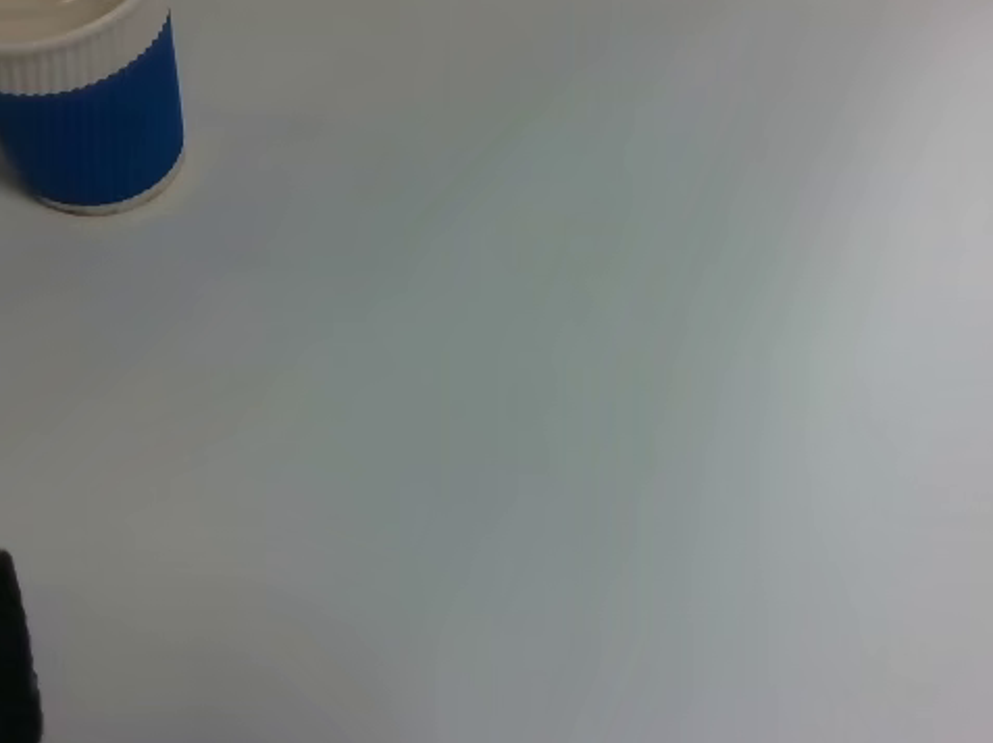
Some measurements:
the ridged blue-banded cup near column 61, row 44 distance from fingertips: 12.0 inches.
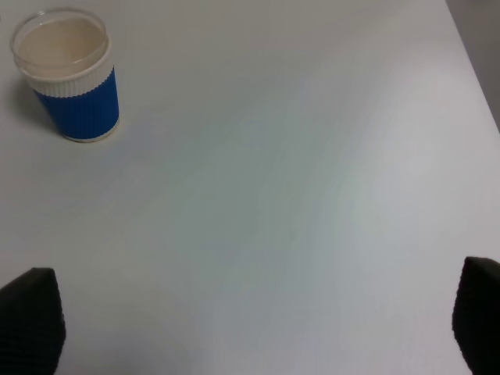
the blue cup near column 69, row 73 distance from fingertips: 12.0 inches.
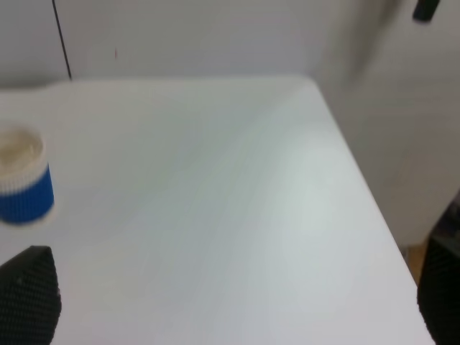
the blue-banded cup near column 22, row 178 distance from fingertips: 14.0 inches.
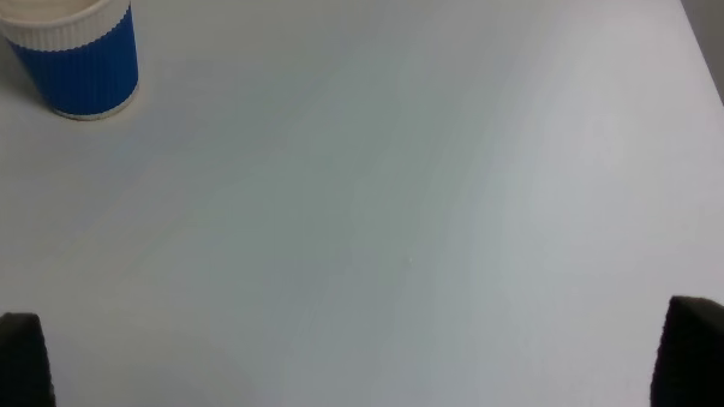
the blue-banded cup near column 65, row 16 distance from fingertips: 12.0 inches.
